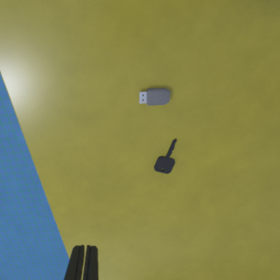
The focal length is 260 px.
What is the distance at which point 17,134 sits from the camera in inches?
44.92

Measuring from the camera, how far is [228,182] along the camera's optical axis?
388 millimetres

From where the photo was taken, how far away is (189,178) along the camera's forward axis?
0.380 meters

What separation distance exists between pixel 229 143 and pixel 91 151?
0.183 m

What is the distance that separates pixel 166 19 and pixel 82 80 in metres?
0.112

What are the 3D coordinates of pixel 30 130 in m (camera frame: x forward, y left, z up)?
(0.324, 0.140, 0.013)

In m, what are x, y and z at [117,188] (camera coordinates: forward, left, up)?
(0.381, 0.033, -0.071)

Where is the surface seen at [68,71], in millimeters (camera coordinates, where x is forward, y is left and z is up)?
(292, 82, 78)

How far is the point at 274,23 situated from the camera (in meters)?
0.285

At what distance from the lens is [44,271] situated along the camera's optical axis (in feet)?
5.348

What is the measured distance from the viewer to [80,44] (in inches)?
10.97

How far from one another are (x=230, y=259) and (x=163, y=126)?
0.977 feet

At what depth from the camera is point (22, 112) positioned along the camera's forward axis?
312 mm

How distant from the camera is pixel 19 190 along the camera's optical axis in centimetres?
129.8

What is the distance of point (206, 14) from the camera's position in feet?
0.900
